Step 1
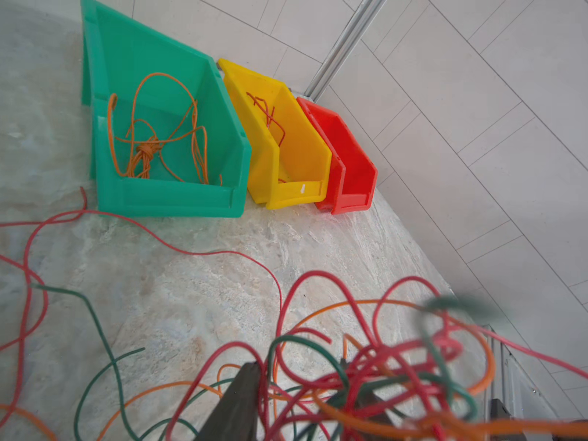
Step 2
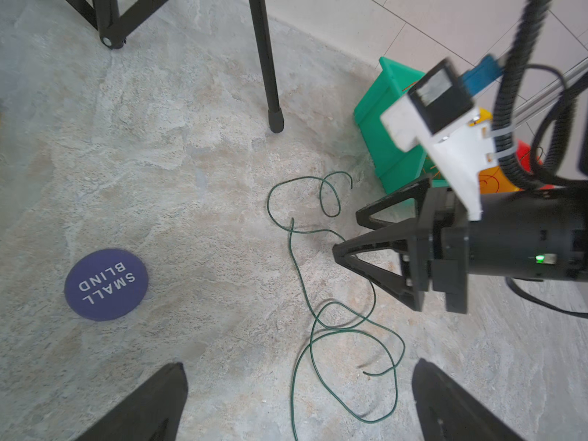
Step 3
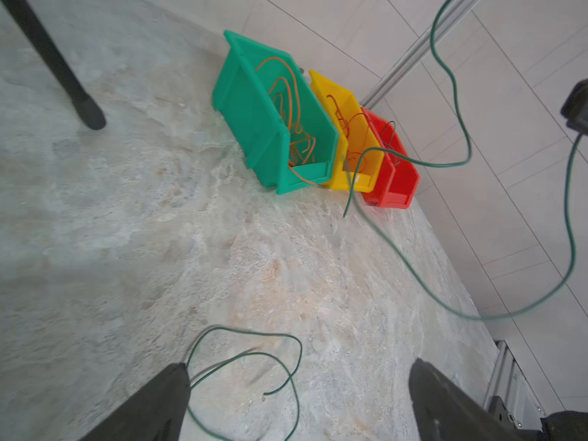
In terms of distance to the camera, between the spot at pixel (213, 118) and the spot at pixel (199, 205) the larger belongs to the spot at pixel (213, 118).
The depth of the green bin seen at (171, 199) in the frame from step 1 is 21.3 centimetres.
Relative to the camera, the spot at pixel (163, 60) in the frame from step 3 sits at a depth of 32.5 centimetres.
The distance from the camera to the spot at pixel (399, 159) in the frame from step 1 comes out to 61.4 centimetres.
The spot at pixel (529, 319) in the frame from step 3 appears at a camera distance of 55.2 centimetres.
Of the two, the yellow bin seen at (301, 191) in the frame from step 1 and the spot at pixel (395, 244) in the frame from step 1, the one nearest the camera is the yellow bin seen at (301, 191) in the frame from step 1.
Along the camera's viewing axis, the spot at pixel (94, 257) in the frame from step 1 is 18.8 centimetres out.
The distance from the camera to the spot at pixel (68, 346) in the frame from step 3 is 15.7 centimetres.
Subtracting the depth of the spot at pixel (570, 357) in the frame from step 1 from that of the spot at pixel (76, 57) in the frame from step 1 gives -19.4 centimetres.
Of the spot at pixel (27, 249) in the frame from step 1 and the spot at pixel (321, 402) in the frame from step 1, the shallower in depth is the spot at pixel (321, 402) in the frame from step 1.
